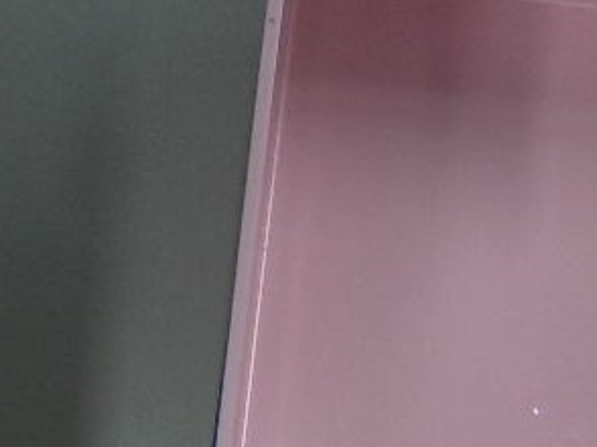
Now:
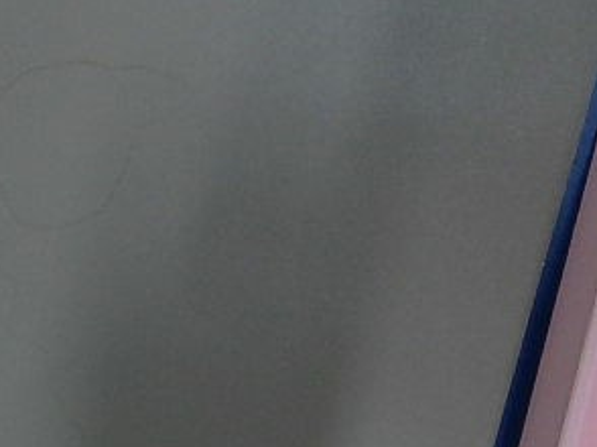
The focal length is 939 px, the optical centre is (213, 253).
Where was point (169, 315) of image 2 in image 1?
out of view
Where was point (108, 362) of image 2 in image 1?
out of view
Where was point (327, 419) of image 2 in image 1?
[69, 339]
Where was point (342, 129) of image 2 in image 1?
[40, 49]
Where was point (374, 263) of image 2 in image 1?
[92, 179]
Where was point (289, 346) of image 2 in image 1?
[21, 273]
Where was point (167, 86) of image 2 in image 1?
out of view
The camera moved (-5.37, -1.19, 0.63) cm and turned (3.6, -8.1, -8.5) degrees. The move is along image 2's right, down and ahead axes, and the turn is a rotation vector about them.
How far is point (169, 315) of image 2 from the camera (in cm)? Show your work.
Same point in image 1: out of view, so can't triangulate
Depth: about 36.9 cm
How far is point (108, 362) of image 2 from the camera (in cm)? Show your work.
Same point in image 1: out of view, so can't triangulate
Depth: about 37.1 cm
